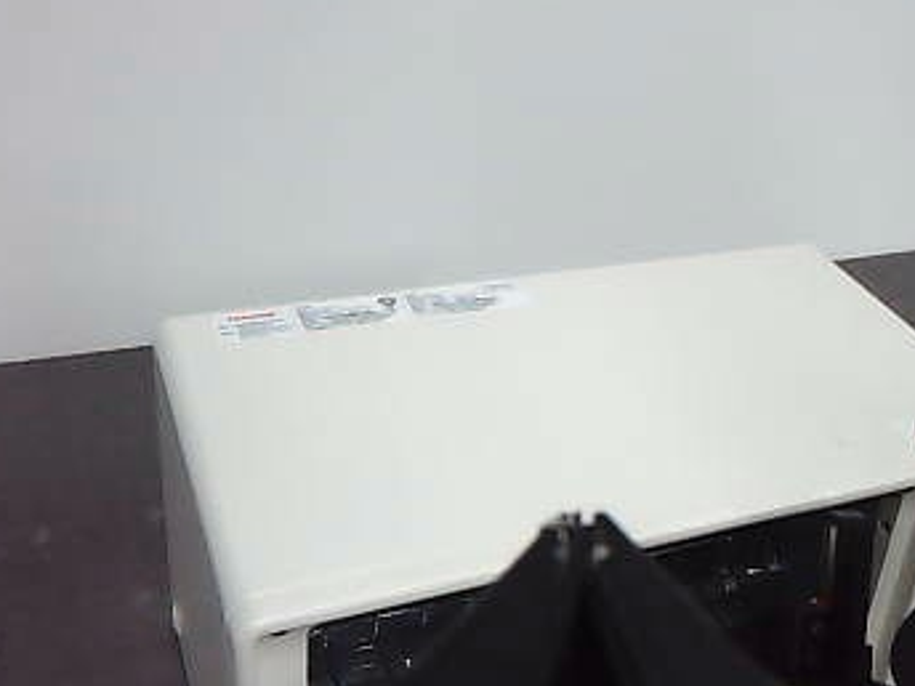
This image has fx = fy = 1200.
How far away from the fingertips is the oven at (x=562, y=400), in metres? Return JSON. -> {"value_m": 0.405}
